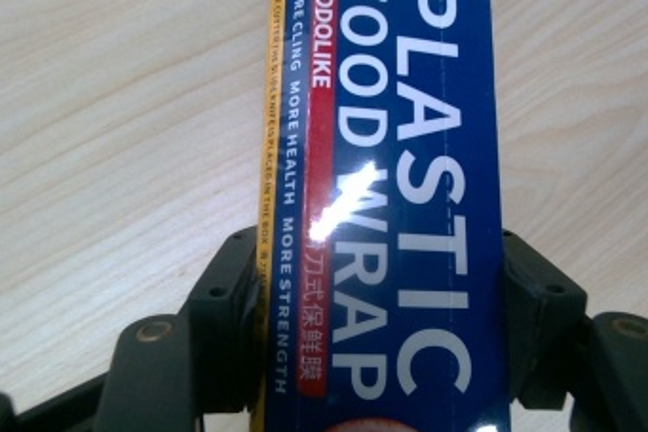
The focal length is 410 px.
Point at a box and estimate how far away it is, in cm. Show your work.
Position in the image: (381, 254)
Edge pixels: (259, 228), (500, 228)
Apparent size = 500 - 259 = 241 px
True size ≈ 5.2 cm
Depth = focal length × true size / apparent size = 410 × 5.2 / 241 = 8.8 cm
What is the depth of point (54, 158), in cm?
17.0
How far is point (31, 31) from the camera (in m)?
0.174
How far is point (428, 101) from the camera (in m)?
0.093
